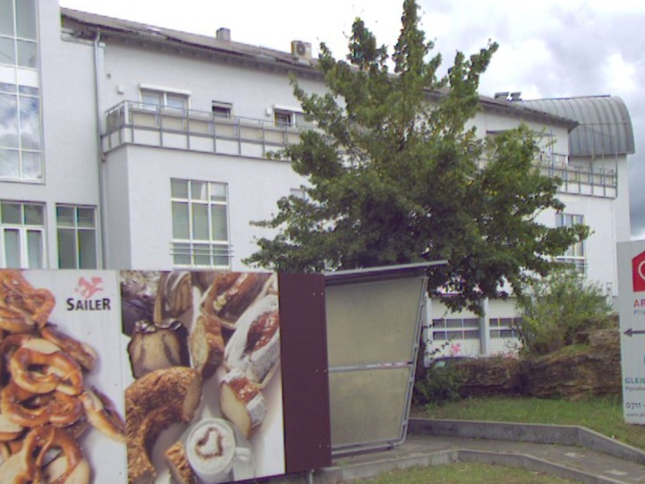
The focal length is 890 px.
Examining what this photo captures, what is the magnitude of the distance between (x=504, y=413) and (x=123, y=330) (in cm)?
631

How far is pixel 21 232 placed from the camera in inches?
1121

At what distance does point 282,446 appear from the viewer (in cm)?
919

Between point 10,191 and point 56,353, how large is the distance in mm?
22027

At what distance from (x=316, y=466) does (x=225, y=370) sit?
5.01 ft

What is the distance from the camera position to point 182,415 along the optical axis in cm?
845

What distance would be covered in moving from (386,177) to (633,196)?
41660mm

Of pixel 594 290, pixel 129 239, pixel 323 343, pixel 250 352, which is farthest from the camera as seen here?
pixel 129 239

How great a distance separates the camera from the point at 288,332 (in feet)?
30.8

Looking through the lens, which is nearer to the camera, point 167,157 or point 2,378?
point 2,378

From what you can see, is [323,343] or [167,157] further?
[167,157]

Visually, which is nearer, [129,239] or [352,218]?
[352,218]

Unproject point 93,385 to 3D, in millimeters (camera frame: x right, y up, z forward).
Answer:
(-2091, -1250, 7938)

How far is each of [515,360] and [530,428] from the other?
414 cm

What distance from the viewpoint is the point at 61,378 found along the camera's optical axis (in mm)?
7756

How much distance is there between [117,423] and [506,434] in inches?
229

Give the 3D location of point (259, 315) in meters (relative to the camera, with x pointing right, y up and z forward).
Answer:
(-0.65, -0.74, 9.20)

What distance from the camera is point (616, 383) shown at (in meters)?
13.6

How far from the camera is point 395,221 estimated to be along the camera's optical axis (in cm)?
1518

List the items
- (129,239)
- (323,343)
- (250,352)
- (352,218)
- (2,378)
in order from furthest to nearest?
(129,239), (352,218), (323,343), (250,352), (2,378)

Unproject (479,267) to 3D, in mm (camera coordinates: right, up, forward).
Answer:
(2396, -377, 13730)

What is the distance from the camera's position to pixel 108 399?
803cm

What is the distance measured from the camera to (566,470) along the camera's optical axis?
9753 mm
